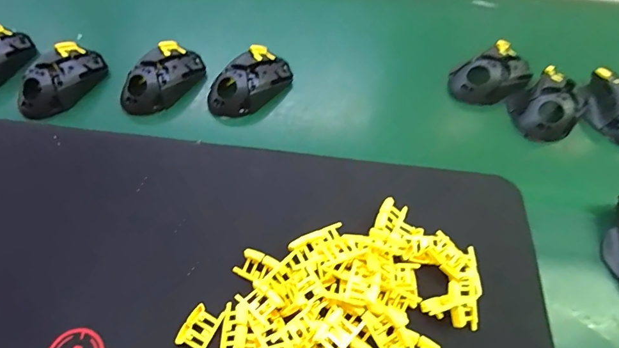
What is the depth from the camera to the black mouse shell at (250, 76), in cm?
48.9
